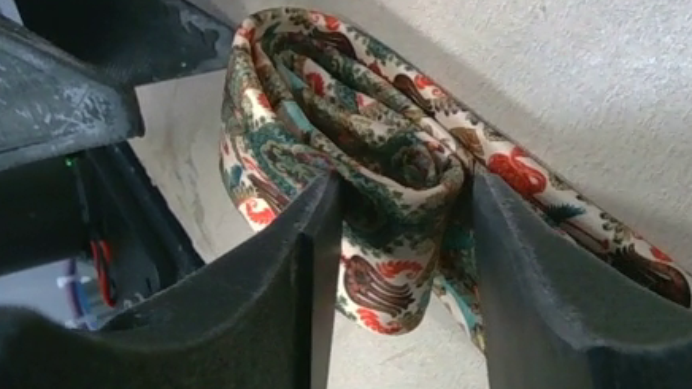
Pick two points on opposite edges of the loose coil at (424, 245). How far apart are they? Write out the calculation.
Real span ≈ 5.6 cm
Opposite edges: (364, 327), (507, 136)
Apparent span = √((507 − 364)² + (327 − 136)²) = 239 px
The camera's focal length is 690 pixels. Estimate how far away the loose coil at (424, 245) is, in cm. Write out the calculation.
Depth = focal length × real span ÷ apparent span = 690 × 5.6 ÷ 239 = 16.2 cm
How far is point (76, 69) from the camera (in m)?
0.159
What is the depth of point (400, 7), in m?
0.180
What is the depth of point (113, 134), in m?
0.163
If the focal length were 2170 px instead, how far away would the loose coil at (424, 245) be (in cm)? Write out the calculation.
Depth = focal length × real span ÷ apparent span = 2170 × 5.6 ÷ 239 = 50.8 cm
